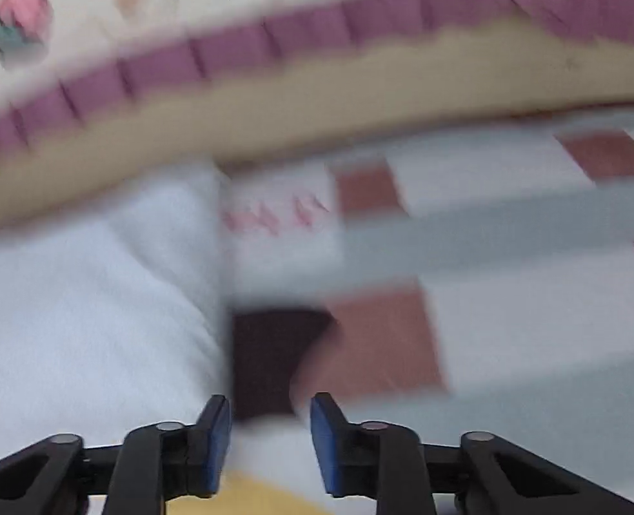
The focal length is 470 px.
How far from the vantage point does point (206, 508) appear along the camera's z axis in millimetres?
194

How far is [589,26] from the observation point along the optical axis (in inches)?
11.61

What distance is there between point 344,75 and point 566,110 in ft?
0.658

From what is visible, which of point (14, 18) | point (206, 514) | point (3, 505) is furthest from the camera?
point (14, 18)

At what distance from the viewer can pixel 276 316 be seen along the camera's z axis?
280 millimetres

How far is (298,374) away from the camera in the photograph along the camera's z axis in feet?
0.811

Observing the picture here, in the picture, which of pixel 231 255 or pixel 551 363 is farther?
pixel 231 255

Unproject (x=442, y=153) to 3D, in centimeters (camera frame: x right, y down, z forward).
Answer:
(9.8, -8.1, 36.3)

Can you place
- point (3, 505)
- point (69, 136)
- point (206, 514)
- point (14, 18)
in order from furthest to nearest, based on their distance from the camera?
point (69, 136) > point (14, 18) > point (206, 514) > point (3, 505)

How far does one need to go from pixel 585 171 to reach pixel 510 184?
0.211 feet

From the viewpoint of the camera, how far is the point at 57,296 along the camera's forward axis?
0.348m

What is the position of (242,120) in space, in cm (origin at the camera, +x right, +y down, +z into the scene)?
(-6.0, -11.6, 39.2)

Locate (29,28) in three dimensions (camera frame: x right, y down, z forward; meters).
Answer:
(-0.229, -0.197, 0.315)

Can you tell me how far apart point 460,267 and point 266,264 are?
124mm

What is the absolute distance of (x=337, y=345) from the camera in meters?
0.256

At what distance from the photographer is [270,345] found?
0.266 m

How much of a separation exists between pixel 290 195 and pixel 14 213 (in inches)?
12.17

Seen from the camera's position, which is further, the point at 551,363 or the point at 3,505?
the point at 551,363

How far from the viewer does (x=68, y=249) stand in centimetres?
39.4

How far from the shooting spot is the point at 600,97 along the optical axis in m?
0.372

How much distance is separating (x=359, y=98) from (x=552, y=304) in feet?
0.748

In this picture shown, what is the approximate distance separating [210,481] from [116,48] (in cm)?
35.7

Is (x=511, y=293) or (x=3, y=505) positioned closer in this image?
(x=3, y=505)
